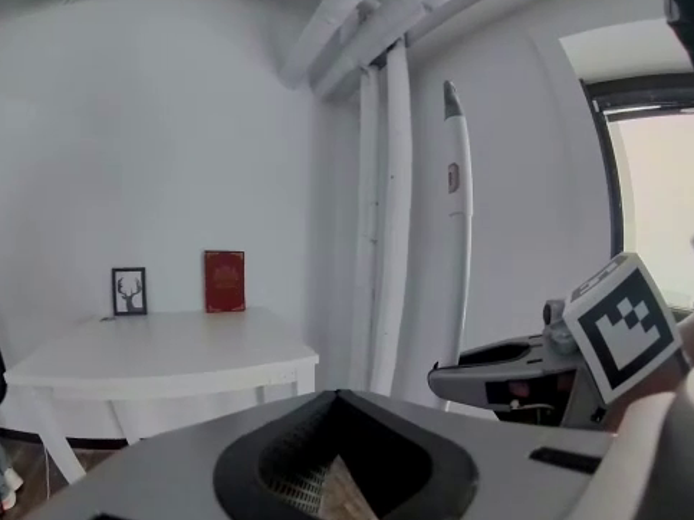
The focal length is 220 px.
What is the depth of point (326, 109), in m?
1.103
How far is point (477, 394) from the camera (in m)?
0.142
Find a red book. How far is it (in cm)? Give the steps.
Location: (224, 282)
Endpoints: (204, 281), (243, 281)
Size in the image = 243 - 204 = 39 px
Actual size: about 17.4 cm
Depth = focal length * actual size / size in the image = 220 * 17.4 / 39 = 98.2 cm
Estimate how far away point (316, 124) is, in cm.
108.4
